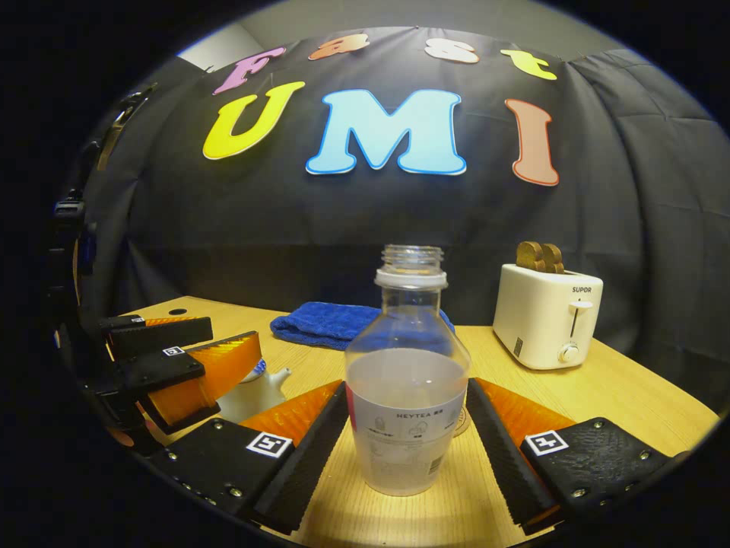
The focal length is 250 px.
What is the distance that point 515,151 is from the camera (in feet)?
1.411

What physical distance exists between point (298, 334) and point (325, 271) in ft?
0.576

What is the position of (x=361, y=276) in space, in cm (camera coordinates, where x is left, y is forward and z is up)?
(0.7, 51.0, -0.6)

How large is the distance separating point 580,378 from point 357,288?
46.3 cm

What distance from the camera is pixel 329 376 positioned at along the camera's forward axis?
0.300 m

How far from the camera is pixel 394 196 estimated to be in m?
0.472

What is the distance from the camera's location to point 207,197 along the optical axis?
1.796 ft

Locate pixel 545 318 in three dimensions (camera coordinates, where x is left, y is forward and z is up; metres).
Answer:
(-0.234, 0.248, -0.066)

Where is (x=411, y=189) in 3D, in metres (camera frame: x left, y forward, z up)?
(-0.091, 0.466, 0.199)

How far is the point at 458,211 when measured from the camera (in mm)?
461

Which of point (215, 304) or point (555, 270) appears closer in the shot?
point (555, 270)

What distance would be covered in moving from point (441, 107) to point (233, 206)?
1.908 feet

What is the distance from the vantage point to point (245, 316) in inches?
20.55

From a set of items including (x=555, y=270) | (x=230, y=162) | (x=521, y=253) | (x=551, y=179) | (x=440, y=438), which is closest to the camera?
(x=440, y=438)

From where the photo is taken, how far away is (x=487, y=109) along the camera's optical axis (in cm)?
42.8

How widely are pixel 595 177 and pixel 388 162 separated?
57.8cm

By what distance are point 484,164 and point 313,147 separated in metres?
0.388

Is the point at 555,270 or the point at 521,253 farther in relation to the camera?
the point at 521,253

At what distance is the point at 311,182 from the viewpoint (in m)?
0.490

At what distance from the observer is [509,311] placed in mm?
353

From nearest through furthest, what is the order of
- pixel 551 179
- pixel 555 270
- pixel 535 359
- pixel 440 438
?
pixel 440 438 < pixel 535 359 < pixel 555 270 < pixel 551 179

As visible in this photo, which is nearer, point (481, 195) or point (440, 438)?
point (440, 438)

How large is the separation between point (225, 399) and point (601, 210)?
0.839 m
